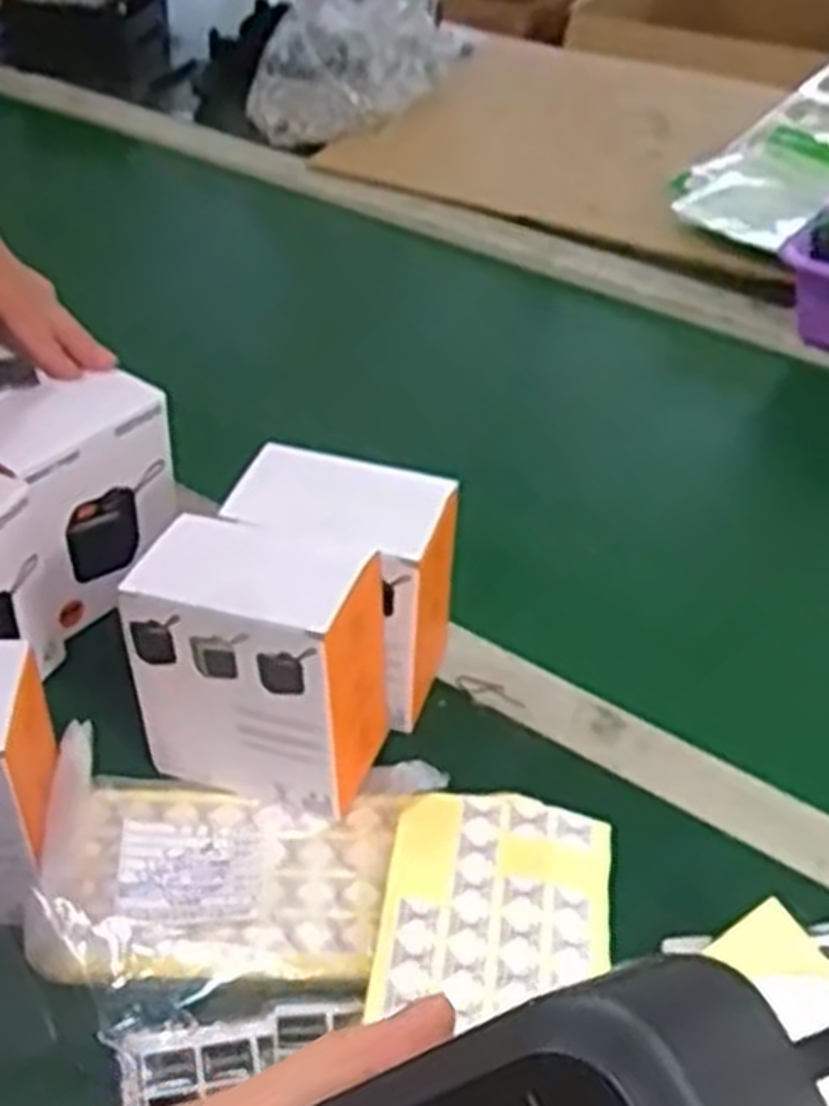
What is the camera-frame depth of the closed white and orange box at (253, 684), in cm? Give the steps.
Edge pixels: (253, 525), (253, 798)
Real span across the line of sight: about 12.3 cm
Apparent span = 798 - 525 = 273 px
Focal length: about 1190 px
Depth = focal length * real span / apparent span = 1190 * 12.3 / 273 = 53.6 cm
